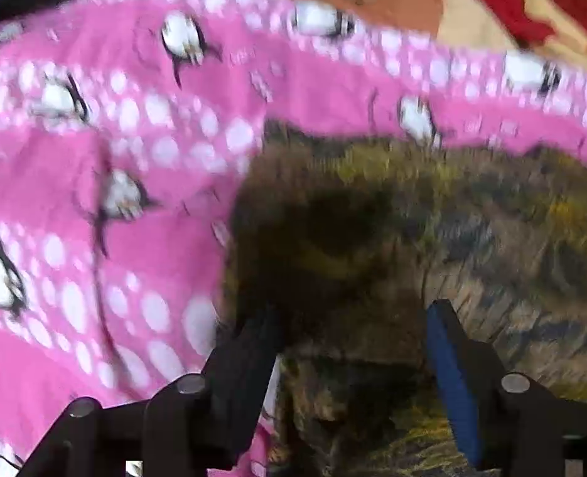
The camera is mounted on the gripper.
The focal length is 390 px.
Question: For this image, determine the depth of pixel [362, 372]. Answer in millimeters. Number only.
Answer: 142

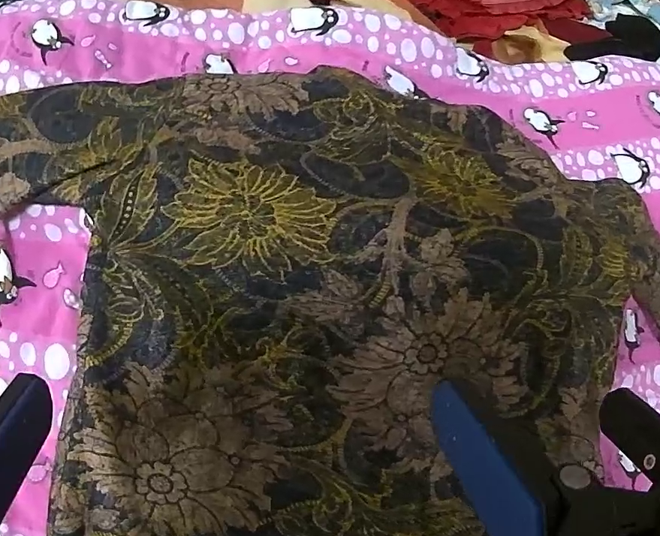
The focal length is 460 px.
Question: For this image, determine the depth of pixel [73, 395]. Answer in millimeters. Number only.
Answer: 251

